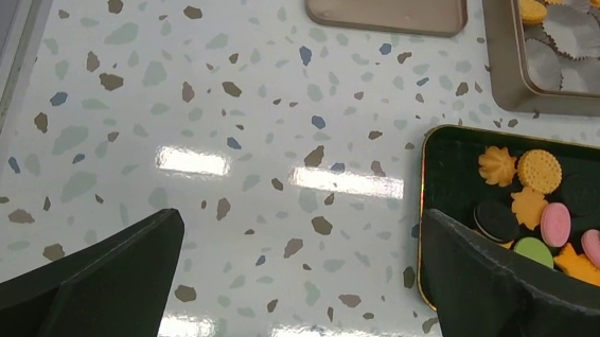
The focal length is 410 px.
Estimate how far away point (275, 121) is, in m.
0.41
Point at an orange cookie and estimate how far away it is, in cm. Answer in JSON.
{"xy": [529, 204], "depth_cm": 41.6}
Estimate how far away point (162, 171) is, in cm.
38.1
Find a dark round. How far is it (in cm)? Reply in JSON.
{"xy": [496, 219], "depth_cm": 39.6}
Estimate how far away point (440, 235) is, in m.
0.12
